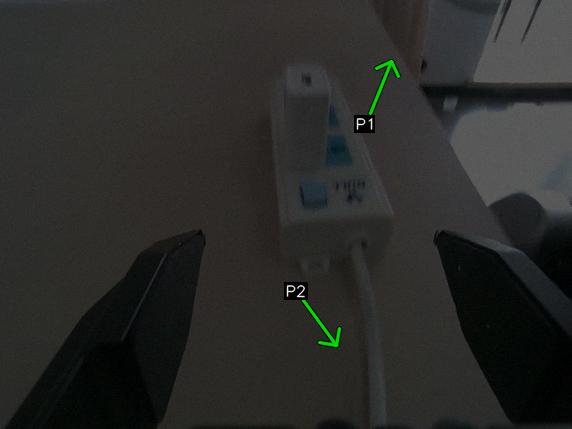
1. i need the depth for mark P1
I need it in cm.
40.2 cm
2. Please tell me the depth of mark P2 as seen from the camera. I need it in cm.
15.8 cm
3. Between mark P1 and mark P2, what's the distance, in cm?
35.3 cm
